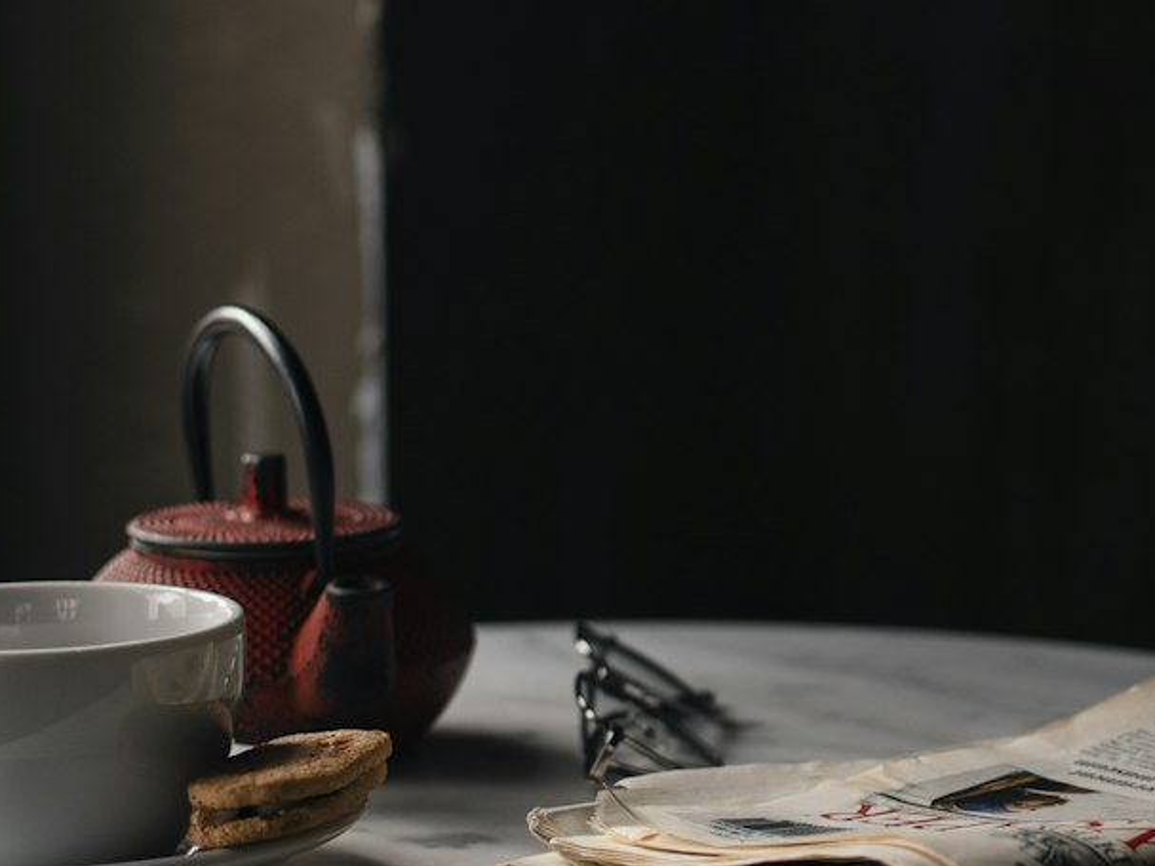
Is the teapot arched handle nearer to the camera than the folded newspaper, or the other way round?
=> folded newspaper
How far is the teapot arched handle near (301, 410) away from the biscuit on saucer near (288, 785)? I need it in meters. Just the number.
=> 0.19
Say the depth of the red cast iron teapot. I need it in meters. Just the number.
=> 1.44
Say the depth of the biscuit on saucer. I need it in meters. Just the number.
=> 1.28
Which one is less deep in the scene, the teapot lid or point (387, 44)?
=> teapot lid
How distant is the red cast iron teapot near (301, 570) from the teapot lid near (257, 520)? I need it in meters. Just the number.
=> 0.03
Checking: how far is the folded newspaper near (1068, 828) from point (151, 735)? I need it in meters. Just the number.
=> 0.27
